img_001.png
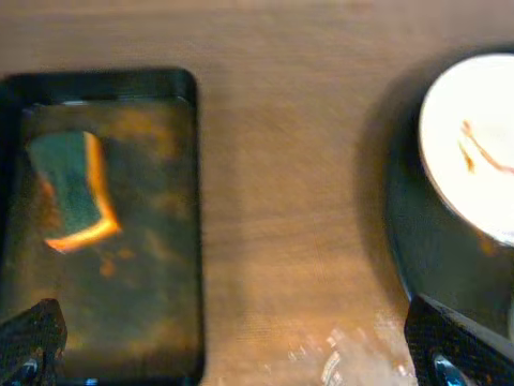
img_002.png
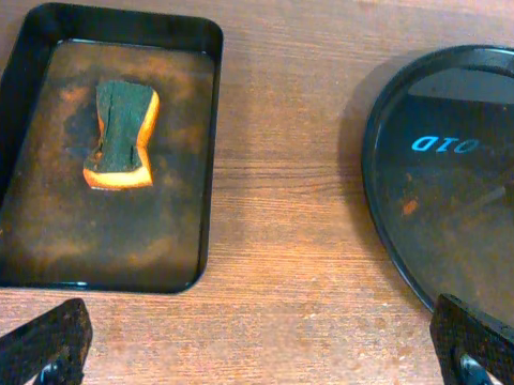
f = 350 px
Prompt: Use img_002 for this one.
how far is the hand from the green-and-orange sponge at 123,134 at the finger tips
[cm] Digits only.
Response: 25.1

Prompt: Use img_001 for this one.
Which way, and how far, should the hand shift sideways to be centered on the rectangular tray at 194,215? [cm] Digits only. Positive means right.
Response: -3.9

